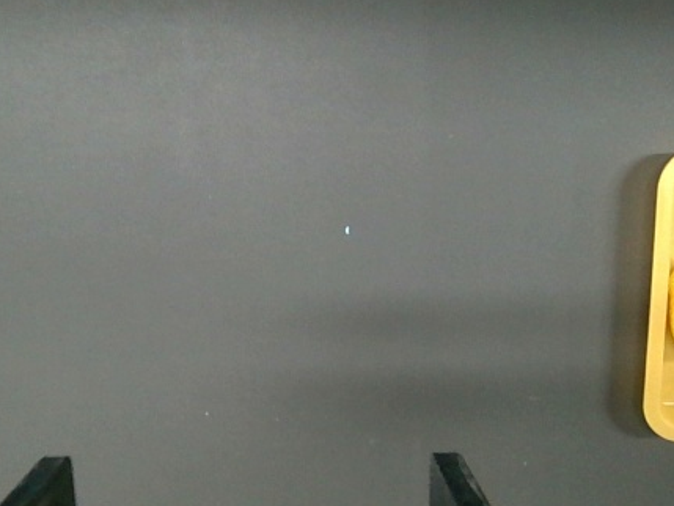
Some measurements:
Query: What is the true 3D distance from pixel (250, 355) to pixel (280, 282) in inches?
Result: 3.0 inches
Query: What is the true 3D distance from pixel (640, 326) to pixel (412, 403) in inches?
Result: 8.7 inches
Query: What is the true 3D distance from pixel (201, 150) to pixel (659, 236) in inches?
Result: 15.8 inches
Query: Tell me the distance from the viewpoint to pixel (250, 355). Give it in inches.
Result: 22.2 inches
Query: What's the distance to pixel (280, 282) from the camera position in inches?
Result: 21.9 inches
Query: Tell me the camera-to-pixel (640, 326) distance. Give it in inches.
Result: 22.7 inches
